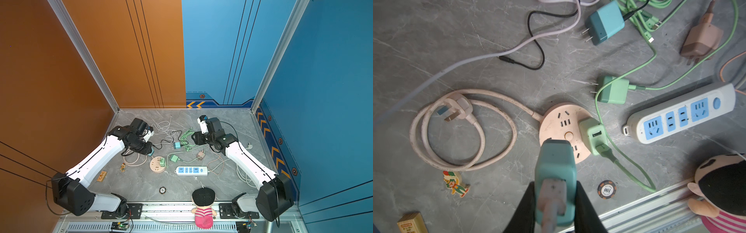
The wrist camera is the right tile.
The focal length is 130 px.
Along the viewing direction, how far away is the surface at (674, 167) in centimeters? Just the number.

28.5

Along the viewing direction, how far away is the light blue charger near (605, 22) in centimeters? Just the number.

19.4

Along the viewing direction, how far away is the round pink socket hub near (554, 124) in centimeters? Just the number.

21.3

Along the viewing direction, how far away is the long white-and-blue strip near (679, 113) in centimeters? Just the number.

23.0

